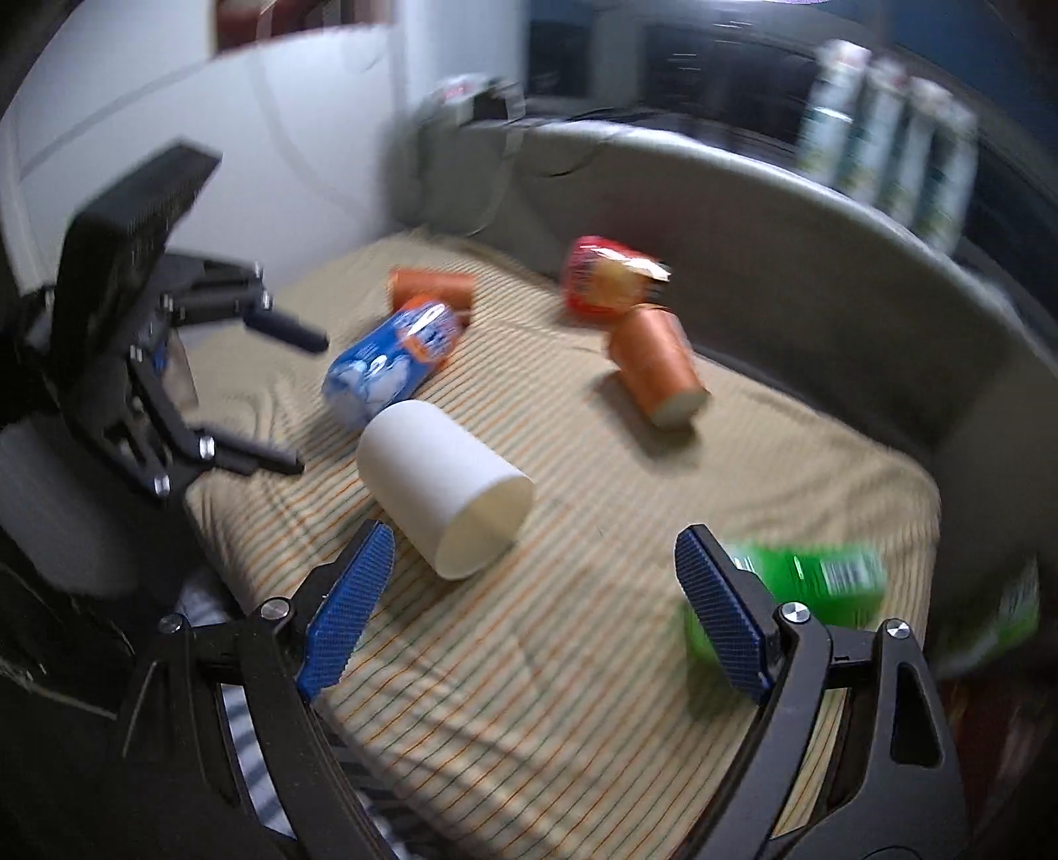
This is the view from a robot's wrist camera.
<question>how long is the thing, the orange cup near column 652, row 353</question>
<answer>~10.2 cm.</answer>
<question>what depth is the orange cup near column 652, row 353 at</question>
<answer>~30.4 cm.</answer>
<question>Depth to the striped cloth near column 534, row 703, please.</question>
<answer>~18.3 cm.</answer>
